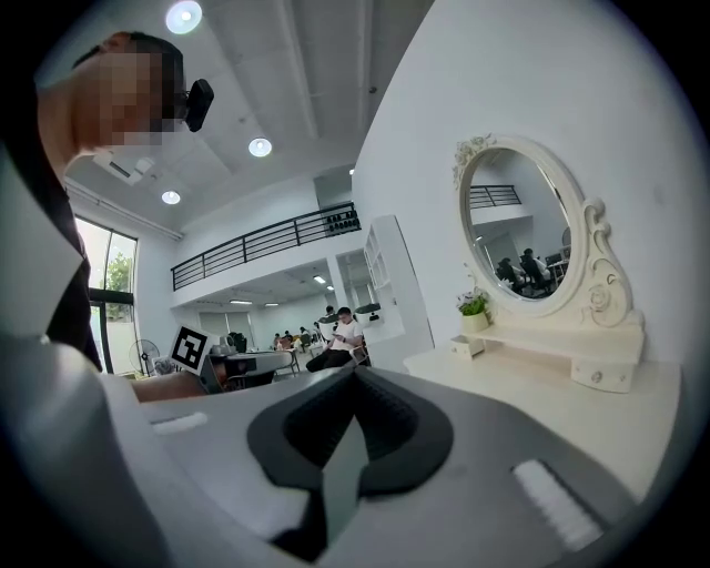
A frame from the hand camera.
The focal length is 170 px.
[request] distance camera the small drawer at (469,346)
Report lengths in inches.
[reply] 23.5
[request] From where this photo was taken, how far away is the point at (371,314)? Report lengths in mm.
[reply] 2843
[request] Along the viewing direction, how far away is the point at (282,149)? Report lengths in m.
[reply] 3.931
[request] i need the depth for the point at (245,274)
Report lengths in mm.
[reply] 3837
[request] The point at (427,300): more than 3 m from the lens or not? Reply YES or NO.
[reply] NO
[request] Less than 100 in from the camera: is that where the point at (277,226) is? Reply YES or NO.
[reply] NO
